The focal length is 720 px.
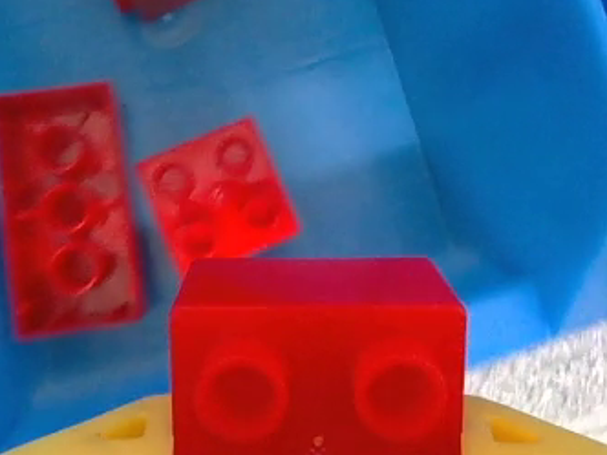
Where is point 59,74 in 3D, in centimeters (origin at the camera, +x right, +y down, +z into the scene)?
(-7.2, -4.5, 20.8)

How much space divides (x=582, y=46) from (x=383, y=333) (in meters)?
0.069

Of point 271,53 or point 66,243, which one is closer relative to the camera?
point 66,243

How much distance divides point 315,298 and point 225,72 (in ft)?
0.487

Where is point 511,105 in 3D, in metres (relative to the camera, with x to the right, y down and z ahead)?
(0.044, -0.026, 0.149)

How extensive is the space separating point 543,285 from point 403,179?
6.6cm

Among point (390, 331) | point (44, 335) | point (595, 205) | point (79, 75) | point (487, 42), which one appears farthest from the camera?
point (79, 75)

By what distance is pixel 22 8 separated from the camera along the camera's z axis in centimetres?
20.7

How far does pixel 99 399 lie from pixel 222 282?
0.122m

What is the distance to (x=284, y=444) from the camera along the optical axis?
0.076 metres

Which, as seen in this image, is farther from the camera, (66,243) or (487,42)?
(66,243)

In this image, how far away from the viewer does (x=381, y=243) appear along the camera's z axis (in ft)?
0.711

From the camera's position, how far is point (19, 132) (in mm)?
187

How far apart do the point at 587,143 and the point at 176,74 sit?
127mm

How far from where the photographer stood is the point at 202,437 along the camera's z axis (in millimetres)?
76

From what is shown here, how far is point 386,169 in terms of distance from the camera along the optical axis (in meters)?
0.217

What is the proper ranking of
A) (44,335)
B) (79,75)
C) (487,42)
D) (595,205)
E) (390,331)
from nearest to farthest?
(390,331) → (595,205) → (487,42) → (44,335) → (79,75)

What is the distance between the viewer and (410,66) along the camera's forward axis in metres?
0.204

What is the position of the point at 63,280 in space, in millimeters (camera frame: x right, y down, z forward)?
(-62, 13, 187)

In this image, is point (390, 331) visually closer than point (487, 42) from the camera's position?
Yes

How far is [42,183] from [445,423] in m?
0.142

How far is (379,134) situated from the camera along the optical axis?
8.53 inches

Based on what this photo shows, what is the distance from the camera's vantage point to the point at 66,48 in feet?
0.683
